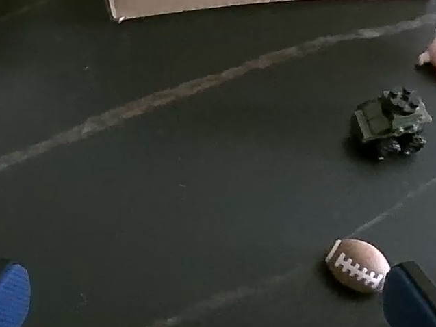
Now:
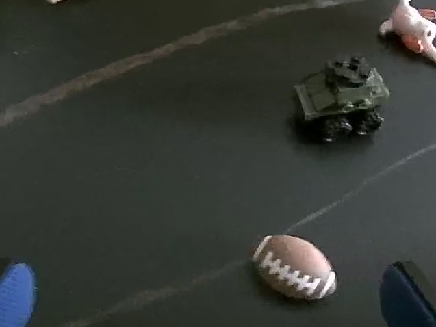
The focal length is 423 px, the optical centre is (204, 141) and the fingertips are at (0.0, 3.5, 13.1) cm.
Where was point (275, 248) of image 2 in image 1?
[346, 249]
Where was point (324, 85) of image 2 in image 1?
[380, 112]
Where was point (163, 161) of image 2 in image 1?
[238, 176]
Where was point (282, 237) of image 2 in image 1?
[349, 240]
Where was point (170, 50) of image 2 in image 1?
[237, 73]
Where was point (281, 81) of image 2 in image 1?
[337, 106]
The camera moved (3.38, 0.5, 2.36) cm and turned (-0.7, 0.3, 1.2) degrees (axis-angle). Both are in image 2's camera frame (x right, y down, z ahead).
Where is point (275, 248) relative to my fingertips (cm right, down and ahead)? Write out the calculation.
In image 1: (346, 249)
Lens distortion: too large to triangulate
Depth by eye ≈ 13.9 cm
Right of the camera = (x − centre x) × depth ÷ focal length = (275 − 204) × 13.9 ÷ 423 = 2.3 cm
Down from the camera = (y − centre y) × depth ÷ focal length = (248 − 141) × 13.9 ÷ 423 = 3.5 cm
Offset = (right, down, depth) − fingertips = (2.3, 3.5, 13.9) − (0.0, 3.5, 13.1) = (2.3, 0.0, 0.8) cm
Is that point where the fingertips would close? maybe
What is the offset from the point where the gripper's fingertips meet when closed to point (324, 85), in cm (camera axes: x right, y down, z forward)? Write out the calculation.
In image 1: (380, 112)
Lens distortion: too large to triangulate
Depth by eye ≈ 16.9 cm
Right of the camera ≈ 5.0 cm
Down from the camera ≈ -2.3 cm
Offset = (right, down, depth) − fingertips = (5.0, -2.3, 16.9) − (0.0, 3.5, 13.1) = (5.0, -5.8, 3.8) cm
Is that point where the fingertips would close? no
